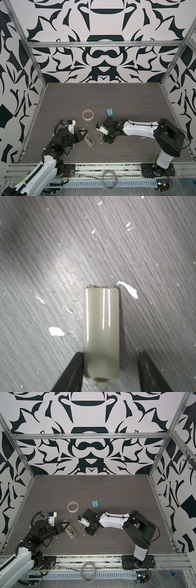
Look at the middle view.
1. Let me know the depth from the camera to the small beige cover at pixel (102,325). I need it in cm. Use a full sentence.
The camera sees the small beige cover at pixel (102,325) at a depth of 8.8 cm.
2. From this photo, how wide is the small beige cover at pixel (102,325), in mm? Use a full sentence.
The small beige cover at pixel (102,325) is roughly 24 mm across.
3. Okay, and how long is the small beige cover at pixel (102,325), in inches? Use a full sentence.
End to end, the small beige cover at pixel (102,325) spans about 2.4 in.
